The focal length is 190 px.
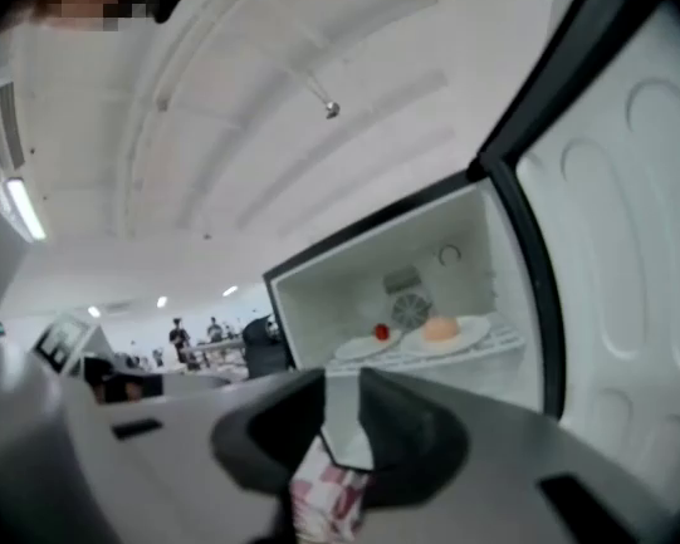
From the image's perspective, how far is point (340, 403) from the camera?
0.366m

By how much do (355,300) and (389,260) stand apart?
5.49 inches

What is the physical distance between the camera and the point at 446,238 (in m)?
0.365

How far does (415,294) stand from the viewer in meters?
0.415

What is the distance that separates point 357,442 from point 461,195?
50.0 cm

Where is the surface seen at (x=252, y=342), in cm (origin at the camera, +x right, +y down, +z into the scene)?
(-53.7, 42.6, 104.7)

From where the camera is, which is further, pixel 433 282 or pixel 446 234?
pixel 433 282

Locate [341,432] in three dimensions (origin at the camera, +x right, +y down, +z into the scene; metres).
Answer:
(0.003, 0.347, 0.331)

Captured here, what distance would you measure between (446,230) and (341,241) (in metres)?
0.199

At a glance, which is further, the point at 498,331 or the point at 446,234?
the point at 446,234

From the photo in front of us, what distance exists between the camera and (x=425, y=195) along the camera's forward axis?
8.20 inches

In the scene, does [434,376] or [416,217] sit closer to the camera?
[416,217]

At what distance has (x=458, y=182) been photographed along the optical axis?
18.9 cm

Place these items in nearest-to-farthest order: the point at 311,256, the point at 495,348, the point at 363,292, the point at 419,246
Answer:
the point at 495,348 → the point at 311,256 → the point at 419,246 → the point at 363,292

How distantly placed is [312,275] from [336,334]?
17.3 centimetres

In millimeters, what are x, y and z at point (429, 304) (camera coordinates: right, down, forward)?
(201, 73, 399)

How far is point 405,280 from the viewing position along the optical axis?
426 mm

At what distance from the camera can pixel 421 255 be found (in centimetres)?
40.5

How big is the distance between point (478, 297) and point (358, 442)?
0.413 metres

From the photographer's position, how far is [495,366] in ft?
1.063

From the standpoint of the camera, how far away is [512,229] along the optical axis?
0.157m

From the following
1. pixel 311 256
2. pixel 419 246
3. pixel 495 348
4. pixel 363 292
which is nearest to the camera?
pixel 495 348

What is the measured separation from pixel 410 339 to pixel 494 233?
22.8cm
